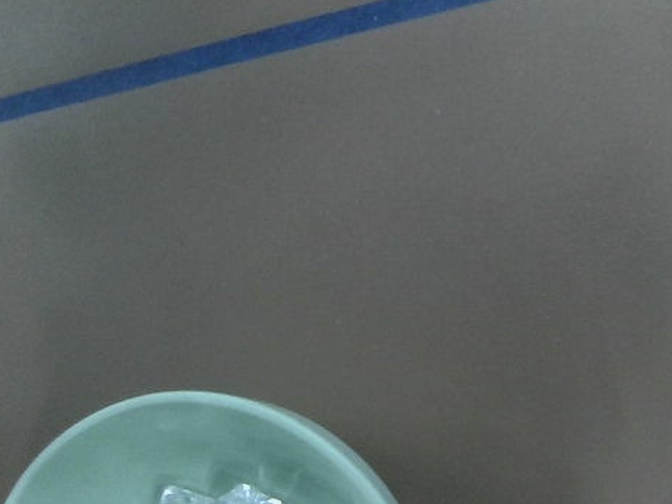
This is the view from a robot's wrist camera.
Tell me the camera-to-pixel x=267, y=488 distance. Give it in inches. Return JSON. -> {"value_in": 8.9}
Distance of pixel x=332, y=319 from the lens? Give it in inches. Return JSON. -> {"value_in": 9.3}
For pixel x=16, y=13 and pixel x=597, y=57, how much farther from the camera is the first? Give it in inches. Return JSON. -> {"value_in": 2.6}
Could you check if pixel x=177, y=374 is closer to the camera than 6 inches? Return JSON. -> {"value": false}
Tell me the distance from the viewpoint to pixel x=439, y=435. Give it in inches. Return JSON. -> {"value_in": 8.8}
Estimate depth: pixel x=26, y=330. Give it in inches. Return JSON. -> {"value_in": 10.6}
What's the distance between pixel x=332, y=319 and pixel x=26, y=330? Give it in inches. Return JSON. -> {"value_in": 4.9}
